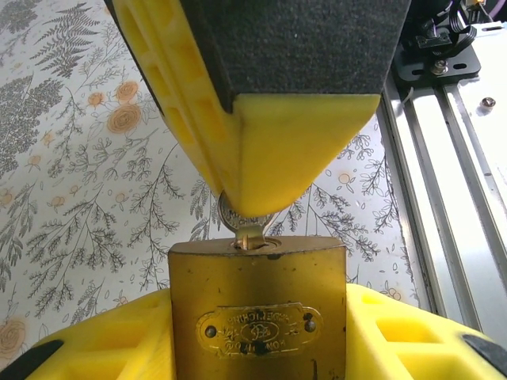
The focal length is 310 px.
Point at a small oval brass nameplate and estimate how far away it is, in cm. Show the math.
Position in the image: (273, 330)
Opposite edges: (196, 334), (321, 327)
Span in pixels = sqrt((321 - 196)^2 + (334 - 327)^2) = 125 px
True span: about 3.2 cm
Distance = focal length * true span / span in pixels = 310 * 3.2 / 125 = 7.9 cm
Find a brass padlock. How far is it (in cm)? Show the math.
Position in the image: (259, 313)
Opposite edges: (173, 308), (344, 308)
Span in pixels = 344 - 173 = 171 px
True span: about 4.5 cm
Distance = focal length * true span / span in pixels = 310 * 4.5 / 171 = 8.2 cm
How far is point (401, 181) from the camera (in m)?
0.24
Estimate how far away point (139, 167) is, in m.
0.30
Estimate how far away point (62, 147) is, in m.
0.33
